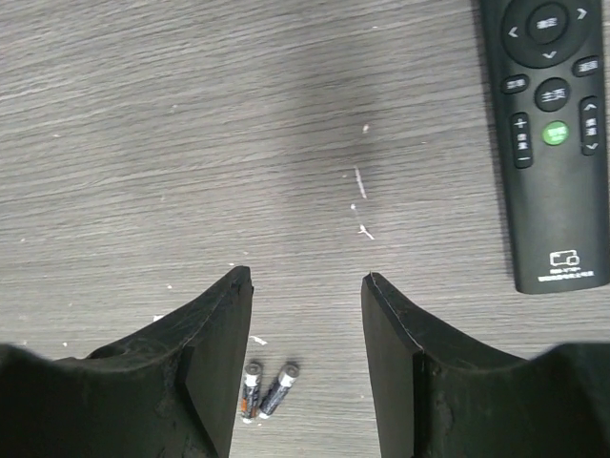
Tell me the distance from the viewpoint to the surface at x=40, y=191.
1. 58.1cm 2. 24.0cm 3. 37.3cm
2. 24.0cm
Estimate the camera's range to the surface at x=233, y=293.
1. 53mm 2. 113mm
2. 113mm
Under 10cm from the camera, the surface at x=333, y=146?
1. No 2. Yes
1. No
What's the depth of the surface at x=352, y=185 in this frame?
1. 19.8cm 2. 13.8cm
1. 19.8cm
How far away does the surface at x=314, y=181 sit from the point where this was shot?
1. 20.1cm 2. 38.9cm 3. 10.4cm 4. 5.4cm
1. 20.1cm
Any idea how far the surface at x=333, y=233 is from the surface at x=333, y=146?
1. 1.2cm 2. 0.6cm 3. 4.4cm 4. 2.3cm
3. 4.4cm
